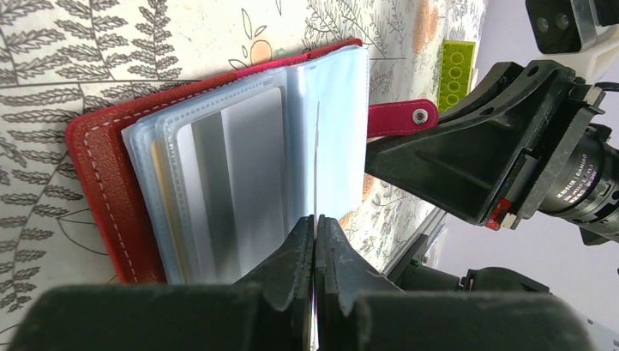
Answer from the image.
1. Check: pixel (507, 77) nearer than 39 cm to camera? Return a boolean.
True
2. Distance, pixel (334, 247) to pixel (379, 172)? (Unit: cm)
12.6 cm.
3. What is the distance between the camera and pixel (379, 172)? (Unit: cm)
22.3 cm.
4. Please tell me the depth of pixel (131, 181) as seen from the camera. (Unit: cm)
9.8 cm.
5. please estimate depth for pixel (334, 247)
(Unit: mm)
104 mm.
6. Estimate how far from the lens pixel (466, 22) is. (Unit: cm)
47.2 cm.
